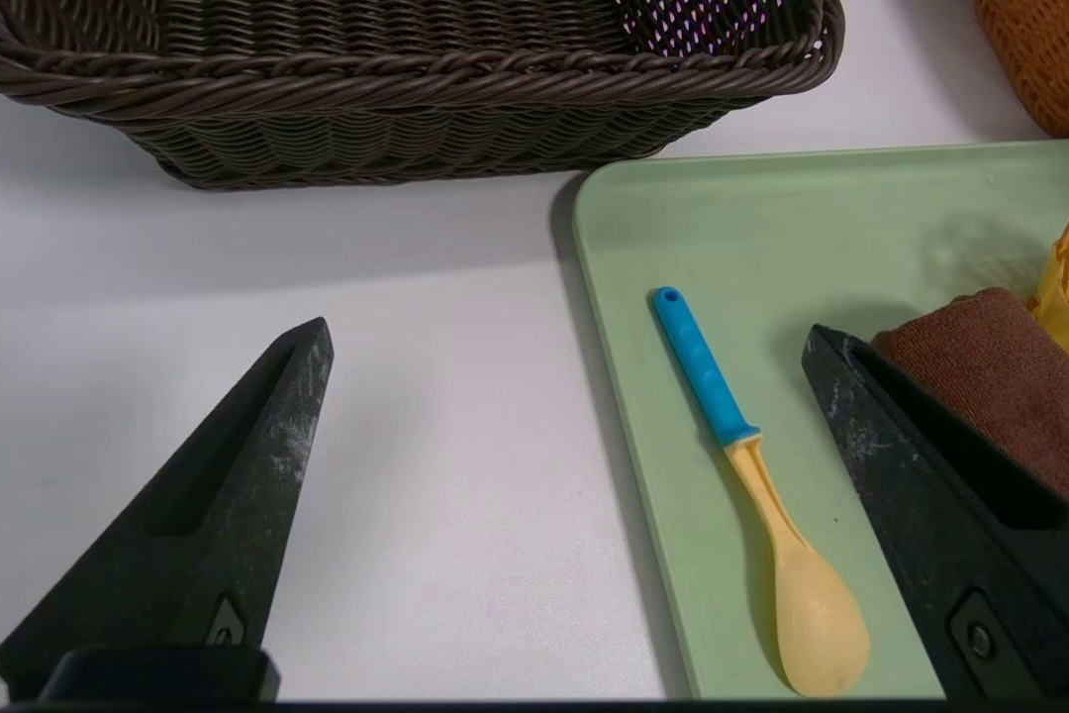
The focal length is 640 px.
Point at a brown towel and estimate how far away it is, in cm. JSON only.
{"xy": [976, 350], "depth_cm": 24.6}
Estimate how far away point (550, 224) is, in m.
0.306
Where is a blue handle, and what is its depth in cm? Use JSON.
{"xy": [686, 338], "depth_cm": 28.2}
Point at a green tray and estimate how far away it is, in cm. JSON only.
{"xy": [839, 241], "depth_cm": 33.0}
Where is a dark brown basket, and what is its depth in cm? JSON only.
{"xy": [272, 92], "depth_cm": 18.3}
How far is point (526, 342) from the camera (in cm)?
28.1
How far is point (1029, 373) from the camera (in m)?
0.248
